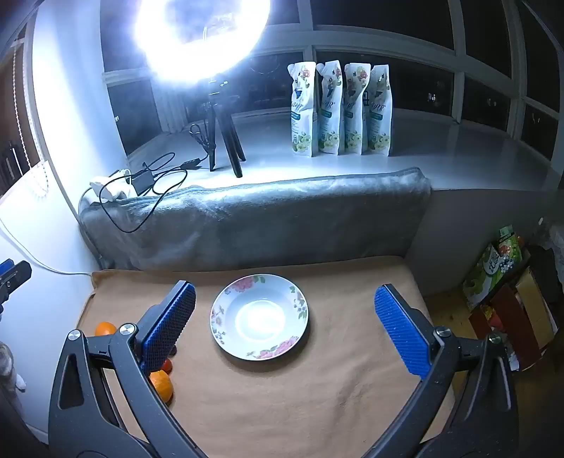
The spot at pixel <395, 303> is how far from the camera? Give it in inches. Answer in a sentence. The spot at pixel <395, 303> sits about 3.5 in away.
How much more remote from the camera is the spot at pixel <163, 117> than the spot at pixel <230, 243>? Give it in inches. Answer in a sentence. The spot at pixel <163, 117> is farther by 18.9 in.
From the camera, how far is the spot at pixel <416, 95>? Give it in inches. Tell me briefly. 31.8 in, roughly.
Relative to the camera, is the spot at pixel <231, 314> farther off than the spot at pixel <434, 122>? No.
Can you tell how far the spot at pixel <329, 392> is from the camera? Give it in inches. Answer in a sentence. It's roughly 10.4 in from the lens.
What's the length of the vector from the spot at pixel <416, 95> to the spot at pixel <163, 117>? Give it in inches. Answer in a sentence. I'd say 50.5 in.
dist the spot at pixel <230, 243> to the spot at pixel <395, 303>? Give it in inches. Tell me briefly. Looks like 13.9 in.
